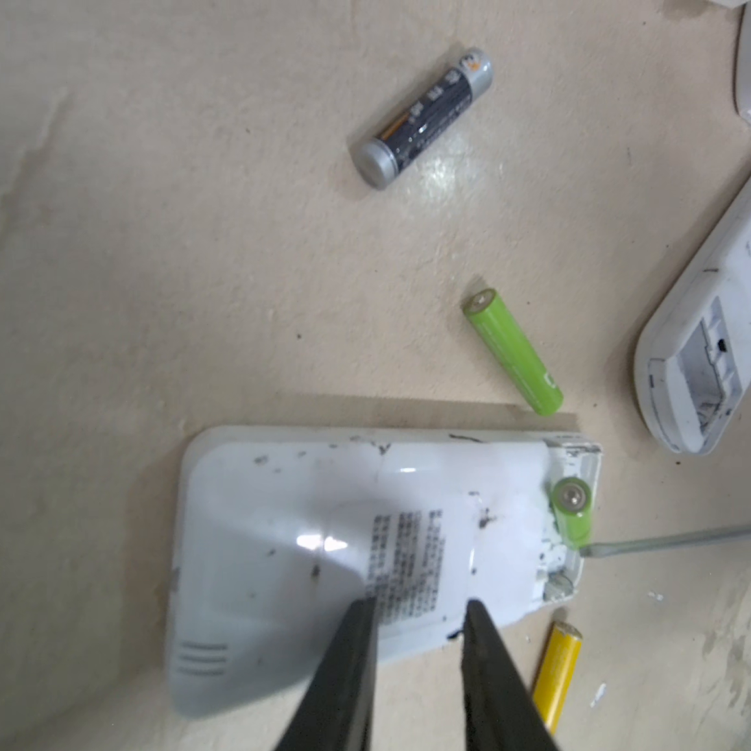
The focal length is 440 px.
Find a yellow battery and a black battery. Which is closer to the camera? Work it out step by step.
Yellow battery: pixel (556, 673), depth ≈ 15.6 cm
Black battery: pixel (422, 119), depth ≈ 10.1 cm
Compare the depths: 10.1 < 15.6
Answer: black battery
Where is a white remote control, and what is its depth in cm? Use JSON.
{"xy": [303, 526], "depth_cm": 8.9}
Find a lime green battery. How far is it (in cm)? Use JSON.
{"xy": [572, 510], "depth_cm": 12.5}
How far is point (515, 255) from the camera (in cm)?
13.2
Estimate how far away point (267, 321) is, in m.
0.095
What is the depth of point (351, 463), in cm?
9.4
